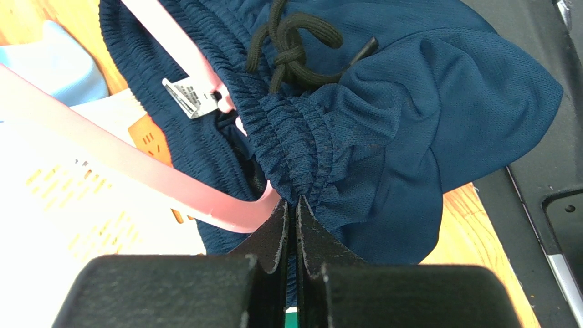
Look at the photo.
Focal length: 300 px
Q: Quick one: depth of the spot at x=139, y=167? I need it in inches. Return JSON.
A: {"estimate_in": 5.2}
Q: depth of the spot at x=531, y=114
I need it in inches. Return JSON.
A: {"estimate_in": 7.5}
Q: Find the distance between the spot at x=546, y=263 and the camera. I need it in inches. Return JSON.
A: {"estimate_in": 10.1}
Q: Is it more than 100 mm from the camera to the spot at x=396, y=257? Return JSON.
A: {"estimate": true}
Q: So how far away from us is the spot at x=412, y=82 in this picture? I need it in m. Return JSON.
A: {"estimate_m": 0.185}
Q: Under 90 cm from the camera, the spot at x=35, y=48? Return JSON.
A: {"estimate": true}
